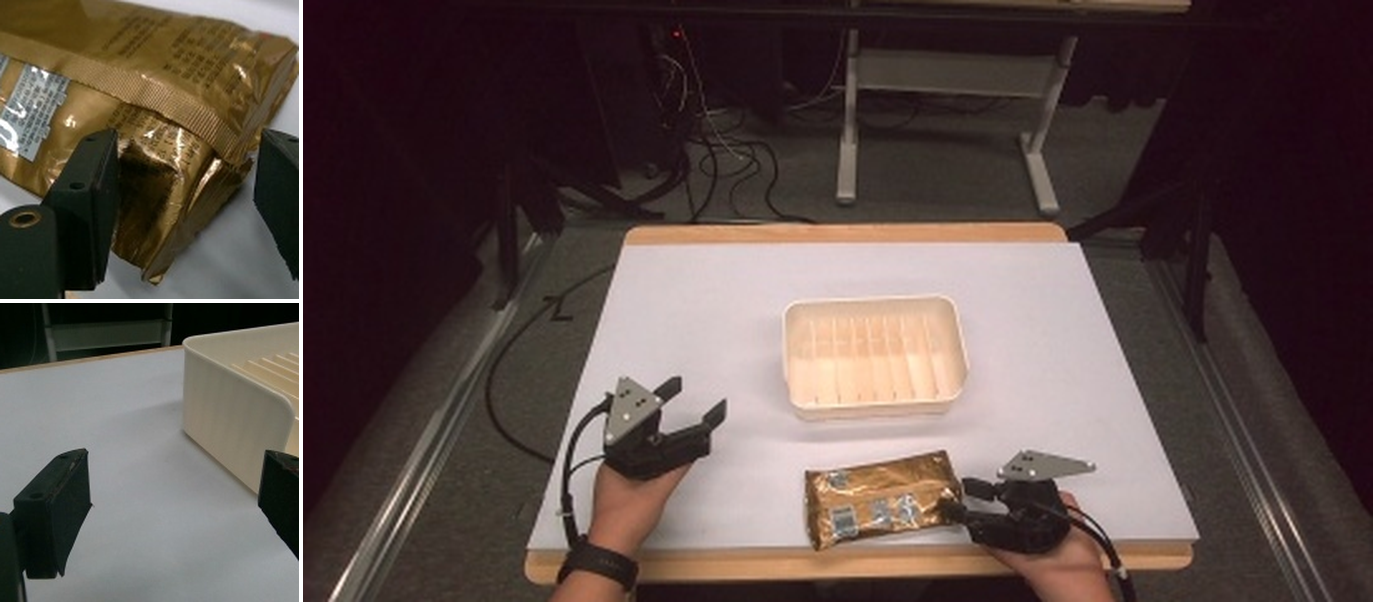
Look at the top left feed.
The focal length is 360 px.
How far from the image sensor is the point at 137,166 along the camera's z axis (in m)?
0.097

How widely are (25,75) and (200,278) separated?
94mm

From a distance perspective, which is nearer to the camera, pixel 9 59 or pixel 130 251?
pixel 130 251

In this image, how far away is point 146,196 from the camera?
95 millimetres

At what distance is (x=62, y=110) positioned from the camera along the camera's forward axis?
0.126 m

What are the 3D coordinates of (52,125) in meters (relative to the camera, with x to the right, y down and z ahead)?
(-0.034, -0.008, 0.126)

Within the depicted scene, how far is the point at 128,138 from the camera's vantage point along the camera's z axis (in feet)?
0.328

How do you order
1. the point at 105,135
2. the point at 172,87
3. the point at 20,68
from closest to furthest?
1. the point at 105,135
2. the point at 172,87
3. the point at 20,68

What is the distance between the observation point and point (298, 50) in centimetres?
12.4

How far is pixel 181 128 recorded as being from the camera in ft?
0.362

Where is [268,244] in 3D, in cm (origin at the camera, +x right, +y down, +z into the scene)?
(3.6, 2.9, 10.9)

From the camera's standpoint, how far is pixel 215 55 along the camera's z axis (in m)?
0.119

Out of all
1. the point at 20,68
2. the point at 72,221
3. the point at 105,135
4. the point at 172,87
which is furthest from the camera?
the point at 20,68

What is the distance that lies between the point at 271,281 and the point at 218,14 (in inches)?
4.34

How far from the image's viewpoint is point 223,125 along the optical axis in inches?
4.17

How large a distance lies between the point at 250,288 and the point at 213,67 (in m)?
0.069

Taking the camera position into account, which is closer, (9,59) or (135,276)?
(135,276)

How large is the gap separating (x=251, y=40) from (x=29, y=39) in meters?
0.084

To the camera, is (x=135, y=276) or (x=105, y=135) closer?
(x=105, y=135)

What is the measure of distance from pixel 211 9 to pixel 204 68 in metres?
0.056

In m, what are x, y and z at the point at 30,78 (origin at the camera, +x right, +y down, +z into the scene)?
(-0.044, -0.026, 0.134)

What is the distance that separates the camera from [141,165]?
0.315 feet

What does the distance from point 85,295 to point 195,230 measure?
4.2cm
